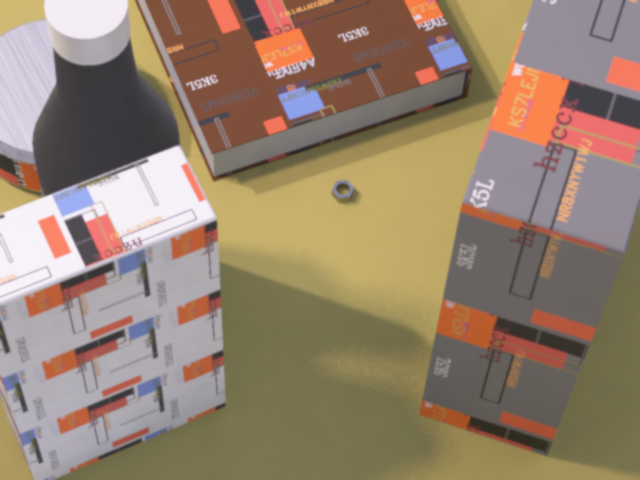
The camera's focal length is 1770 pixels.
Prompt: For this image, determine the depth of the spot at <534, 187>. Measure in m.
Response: 0.647 metres

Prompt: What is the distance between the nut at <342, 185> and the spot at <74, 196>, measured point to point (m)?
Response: 0.235 metres

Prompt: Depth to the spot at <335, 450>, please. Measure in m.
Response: 0.811 metres

